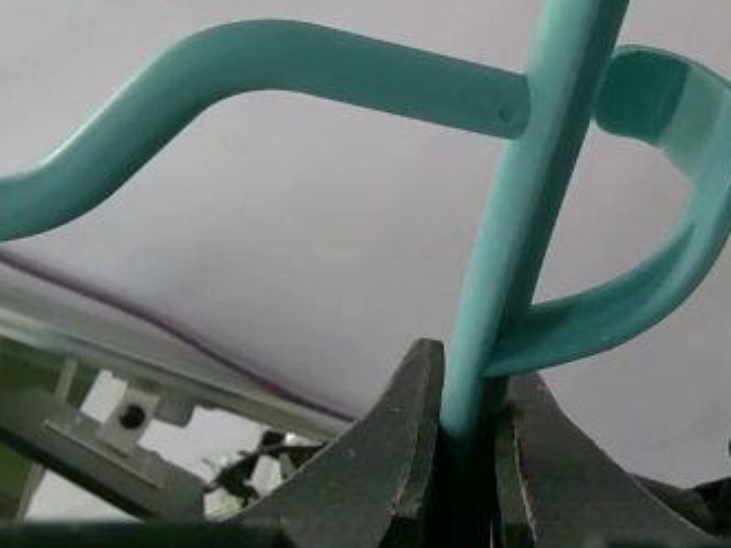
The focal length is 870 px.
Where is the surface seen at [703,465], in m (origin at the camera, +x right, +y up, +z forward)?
(0.345, -0.196, 0.855)

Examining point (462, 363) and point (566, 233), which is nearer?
point (462, 363)

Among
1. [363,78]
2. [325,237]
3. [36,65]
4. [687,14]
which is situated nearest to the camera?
[363,78]

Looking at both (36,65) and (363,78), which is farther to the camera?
(36,65)

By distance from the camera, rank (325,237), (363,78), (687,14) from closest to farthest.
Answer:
(363,78) → (687,14) → (325,237)

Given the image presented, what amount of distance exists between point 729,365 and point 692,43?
12.79 inches

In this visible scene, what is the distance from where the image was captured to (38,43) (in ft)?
2.194

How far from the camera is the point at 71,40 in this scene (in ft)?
2.181

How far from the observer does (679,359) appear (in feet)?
2.552

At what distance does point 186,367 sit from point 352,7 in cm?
37.1

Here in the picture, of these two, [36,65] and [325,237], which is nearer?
[36,65]

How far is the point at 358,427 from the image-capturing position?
0.103 m

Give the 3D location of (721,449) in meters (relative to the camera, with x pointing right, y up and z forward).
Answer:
(0.358, -0.178, 0.838)

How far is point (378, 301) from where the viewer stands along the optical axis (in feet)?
2.533

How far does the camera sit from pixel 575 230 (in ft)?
2.321

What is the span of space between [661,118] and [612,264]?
639 mm

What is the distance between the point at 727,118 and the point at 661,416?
77.9 cm

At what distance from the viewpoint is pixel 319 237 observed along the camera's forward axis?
73.9 centimetres

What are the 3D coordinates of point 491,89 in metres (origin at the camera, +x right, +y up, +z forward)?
(0.014, 0.020, 0.091)

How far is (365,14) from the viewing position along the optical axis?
0.619 m

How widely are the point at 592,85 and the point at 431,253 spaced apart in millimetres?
646

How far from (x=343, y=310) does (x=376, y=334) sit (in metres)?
0.039

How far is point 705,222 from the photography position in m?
0.099
